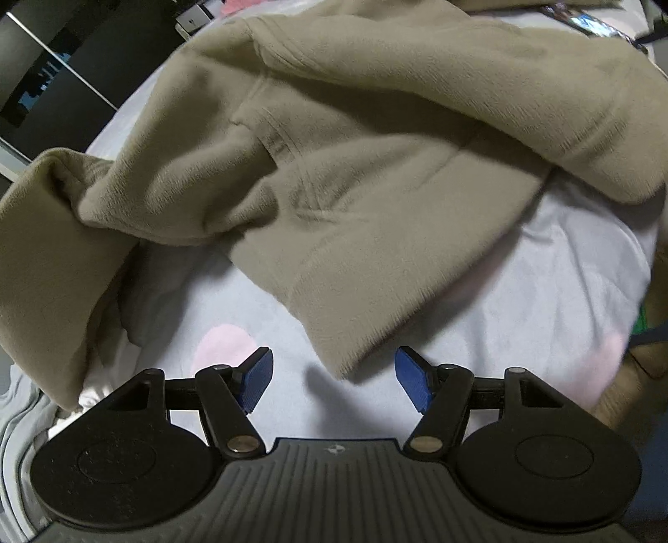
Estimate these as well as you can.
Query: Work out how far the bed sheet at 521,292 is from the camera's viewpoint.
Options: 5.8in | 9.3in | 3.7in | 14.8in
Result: 5.8in
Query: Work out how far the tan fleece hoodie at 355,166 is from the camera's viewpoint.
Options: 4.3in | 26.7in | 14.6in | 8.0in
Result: 8.0in
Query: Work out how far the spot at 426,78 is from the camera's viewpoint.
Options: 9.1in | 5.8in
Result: 5.8in
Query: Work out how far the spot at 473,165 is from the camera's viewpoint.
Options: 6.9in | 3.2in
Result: 6.9in
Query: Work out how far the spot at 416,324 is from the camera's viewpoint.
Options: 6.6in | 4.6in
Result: 6.6in
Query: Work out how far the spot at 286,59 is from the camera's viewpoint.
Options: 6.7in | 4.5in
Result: 6.7in
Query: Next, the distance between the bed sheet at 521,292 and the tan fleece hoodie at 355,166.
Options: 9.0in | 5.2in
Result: 5.2in
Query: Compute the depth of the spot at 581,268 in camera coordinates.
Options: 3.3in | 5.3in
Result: 5.3in
